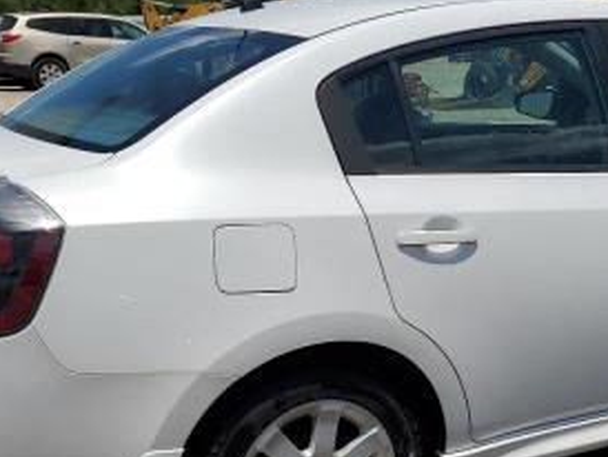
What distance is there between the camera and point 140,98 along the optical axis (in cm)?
334

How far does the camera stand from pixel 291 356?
3.01 meters

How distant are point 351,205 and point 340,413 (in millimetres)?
564

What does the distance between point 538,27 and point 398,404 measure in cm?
126

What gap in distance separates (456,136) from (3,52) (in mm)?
23759

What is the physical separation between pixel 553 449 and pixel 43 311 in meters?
1.59

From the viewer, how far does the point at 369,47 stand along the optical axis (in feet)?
10.7

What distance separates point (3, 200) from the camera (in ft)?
9.35

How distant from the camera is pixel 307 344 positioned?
296 cm

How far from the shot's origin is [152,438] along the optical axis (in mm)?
2867

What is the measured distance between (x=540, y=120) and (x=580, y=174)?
0.21 meters

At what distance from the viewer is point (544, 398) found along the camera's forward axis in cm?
339

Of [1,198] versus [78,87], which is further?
[78,87]

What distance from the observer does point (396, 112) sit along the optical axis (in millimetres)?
3246

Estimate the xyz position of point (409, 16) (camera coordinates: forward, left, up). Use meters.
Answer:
(3.38, -0.31, 0.62)

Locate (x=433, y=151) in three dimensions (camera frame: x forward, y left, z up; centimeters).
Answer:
(325, -37, 22)

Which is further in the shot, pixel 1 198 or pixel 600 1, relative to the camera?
pixel 600 1

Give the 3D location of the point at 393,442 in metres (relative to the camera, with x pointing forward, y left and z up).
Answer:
(3.18, -0.25, -0.60)

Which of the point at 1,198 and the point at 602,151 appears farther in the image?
the point at 602,151

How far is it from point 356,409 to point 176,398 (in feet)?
1.71

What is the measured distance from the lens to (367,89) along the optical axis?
3.21 metres
